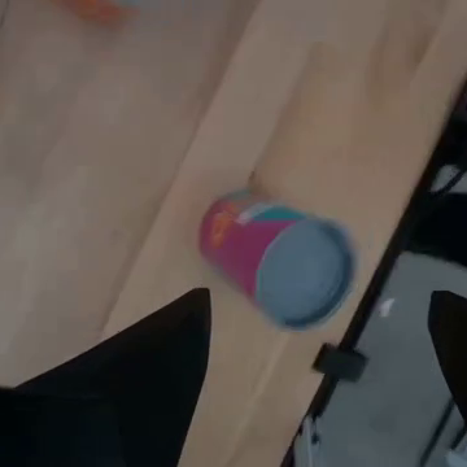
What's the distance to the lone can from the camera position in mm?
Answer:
Measured from the camera, the lone can is 216 mm away.
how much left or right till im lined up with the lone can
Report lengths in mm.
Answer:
I need to move sideways to line up with the lone can, and the move is 12 mm to the left.
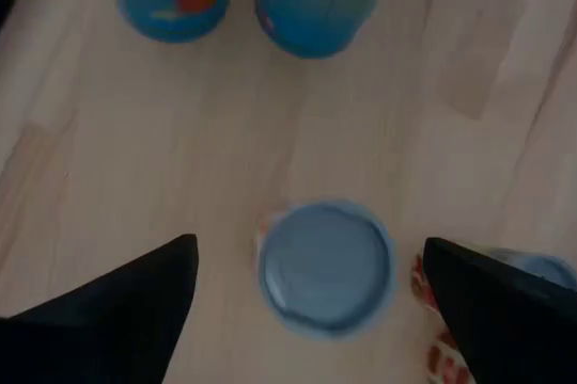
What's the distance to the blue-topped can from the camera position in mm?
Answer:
Measured from the camera, the blue-topped can is 159 mm away.
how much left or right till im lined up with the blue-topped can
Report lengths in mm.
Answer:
I need to move sideways to line up with the blue-topped can, and the move is 8 mm to the right.
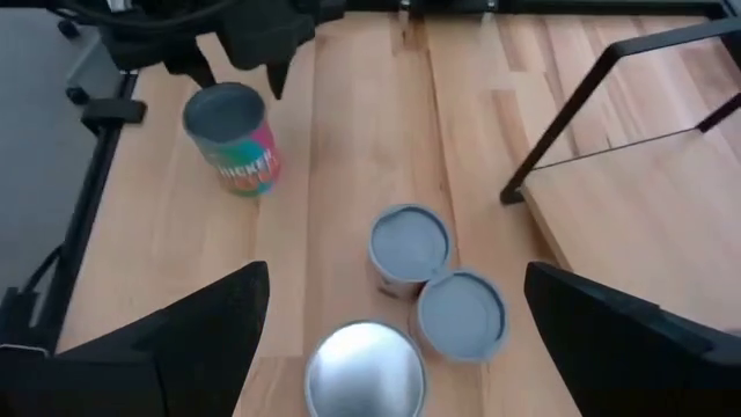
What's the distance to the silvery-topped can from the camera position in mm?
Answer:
Measured from the camera, the silvery-topped can is 208 mm away.
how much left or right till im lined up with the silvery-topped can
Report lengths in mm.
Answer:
I need to move sideways to line up with the silvery-topped can, and the move is 12 mm to the left.
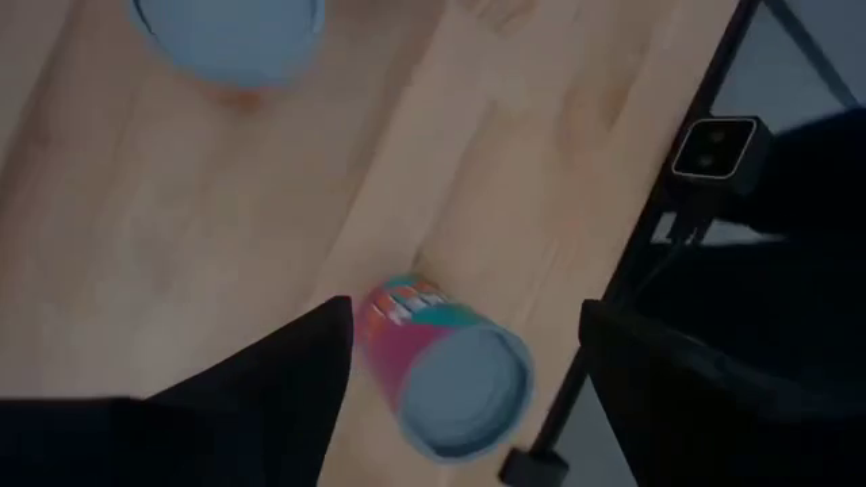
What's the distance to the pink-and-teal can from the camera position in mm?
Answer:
Measured from the camera, the pink-and-teal can is 185 mm away.
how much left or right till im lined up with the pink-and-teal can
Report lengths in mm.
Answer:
I need to move sideways to line up with the pink-and-teal can, and the move is 2 mm to the left.
